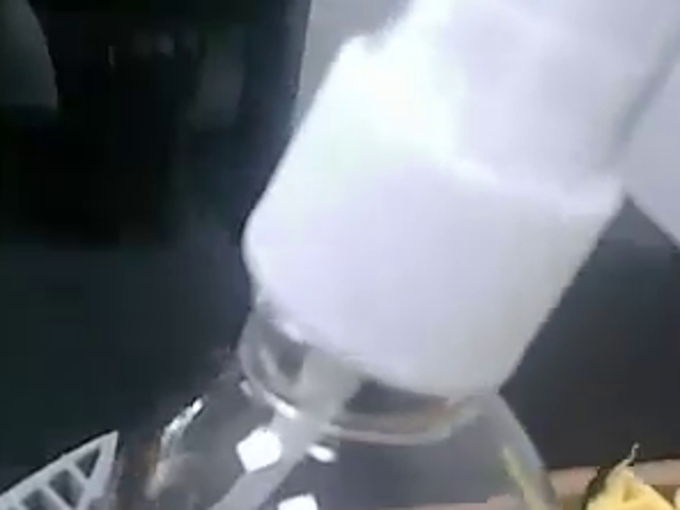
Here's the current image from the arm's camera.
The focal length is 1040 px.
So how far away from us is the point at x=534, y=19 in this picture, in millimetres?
85 millimetres
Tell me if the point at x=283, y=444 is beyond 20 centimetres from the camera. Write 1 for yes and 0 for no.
0
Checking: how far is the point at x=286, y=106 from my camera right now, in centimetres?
161.2 centimetres
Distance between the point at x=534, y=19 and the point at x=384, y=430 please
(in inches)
1.5 inches
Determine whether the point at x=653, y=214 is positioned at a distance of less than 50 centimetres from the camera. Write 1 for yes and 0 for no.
0
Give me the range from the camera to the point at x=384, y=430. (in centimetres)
9.4 centimetres
